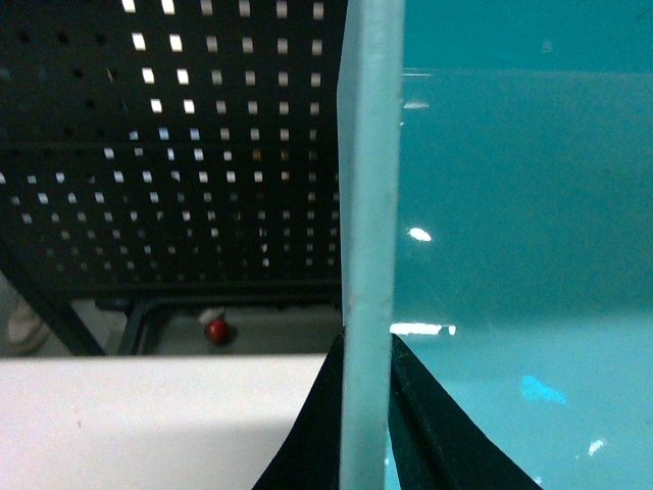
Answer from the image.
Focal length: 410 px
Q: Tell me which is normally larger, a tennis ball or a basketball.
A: A basketball is normally larger than a tennis ball.
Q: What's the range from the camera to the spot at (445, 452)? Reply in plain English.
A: About 6.7 centimetres from the camera.
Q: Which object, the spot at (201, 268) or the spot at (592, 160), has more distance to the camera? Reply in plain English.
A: My answer is the spot at (201, 268).
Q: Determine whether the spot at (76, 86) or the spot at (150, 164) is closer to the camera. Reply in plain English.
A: The spot at (76, 86) is in front.
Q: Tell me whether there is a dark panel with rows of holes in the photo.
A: Yes, a dark panel with rows of holes is in view.
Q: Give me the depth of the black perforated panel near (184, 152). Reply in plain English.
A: Its depth is about 51.1 centimetres.
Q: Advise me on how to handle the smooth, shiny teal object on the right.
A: Hold it gently but securely, since its smooth, shiny surface could be slippery or get scratched.
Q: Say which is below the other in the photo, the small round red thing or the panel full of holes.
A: The small round red thing is below the panel full of holes.
